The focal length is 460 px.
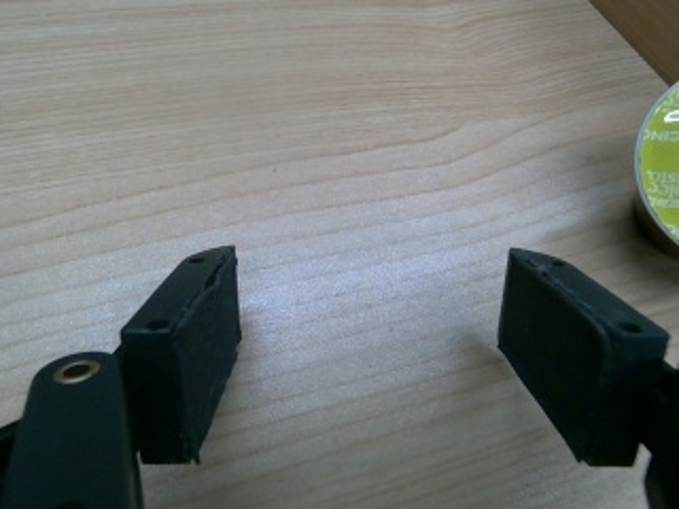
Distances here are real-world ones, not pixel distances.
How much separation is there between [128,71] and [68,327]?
0.09 metres

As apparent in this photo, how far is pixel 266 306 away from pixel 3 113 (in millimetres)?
103

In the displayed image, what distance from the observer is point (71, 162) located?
0.423ft

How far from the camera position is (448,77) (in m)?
0.16

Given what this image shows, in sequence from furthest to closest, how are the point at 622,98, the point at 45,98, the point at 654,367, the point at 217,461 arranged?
the point at 622,98, the point at 45,98, the point at 217,461, the point at 654,367

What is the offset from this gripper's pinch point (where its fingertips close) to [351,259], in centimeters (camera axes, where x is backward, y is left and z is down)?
(-0.7, 0.4, -0.6)

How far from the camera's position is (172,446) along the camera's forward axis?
0.07m

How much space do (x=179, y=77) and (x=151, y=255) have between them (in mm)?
67

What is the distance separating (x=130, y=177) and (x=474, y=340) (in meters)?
0.10

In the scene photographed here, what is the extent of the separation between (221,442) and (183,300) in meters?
0.04

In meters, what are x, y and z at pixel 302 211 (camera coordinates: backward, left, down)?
(-0.127, 0.010, -0.012)

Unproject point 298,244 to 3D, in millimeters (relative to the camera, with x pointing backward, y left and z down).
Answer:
(-122, 11, -3)

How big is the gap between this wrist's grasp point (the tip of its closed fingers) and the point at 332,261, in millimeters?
12

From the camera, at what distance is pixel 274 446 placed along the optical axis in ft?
0.32

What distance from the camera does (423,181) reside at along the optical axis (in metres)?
0.14

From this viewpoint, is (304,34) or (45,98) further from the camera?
(304,34)

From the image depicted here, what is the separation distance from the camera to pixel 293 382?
0.341 feet

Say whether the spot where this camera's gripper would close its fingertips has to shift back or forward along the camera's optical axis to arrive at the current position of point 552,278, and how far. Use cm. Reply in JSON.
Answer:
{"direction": "back", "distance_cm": 3.6}

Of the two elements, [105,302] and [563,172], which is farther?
[563,172]

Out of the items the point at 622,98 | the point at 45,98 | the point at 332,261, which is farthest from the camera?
the point at 622,98

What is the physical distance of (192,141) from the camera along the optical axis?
0.14m

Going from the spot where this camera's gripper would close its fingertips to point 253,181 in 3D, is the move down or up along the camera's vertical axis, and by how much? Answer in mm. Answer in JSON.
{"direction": "up", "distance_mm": 28}

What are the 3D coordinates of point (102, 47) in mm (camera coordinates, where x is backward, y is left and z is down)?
(-153, 80, -70)

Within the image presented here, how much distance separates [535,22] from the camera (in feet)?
0.59

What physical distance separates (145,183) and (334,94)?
0.07m

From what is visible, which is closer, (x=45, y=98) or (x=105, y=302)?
(x=105, y=302)

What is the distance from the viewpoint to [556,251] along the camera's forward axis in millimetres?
127
